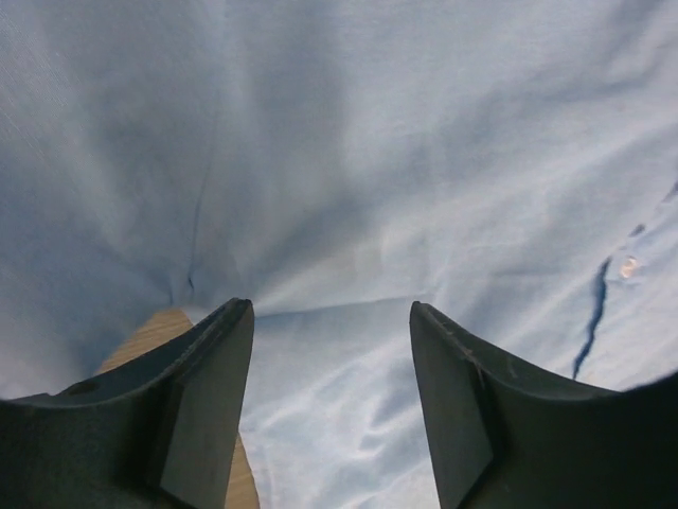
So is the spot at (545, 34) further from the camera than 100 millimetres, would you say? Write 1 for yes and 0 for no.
1

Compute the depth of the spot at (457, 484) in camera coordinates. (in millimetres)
Approximately 90 millimetres

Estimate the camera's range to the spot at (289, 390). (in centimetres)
Approximately 19.2 centimetres

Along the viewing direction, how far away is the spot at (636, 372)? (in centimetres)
Approximately 28.5 centimetres

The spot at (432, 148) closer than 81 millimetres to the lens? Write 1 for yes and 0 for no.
0

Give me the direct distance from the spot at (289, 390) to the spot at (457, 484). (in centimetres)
Approximately 11.3 centimetres

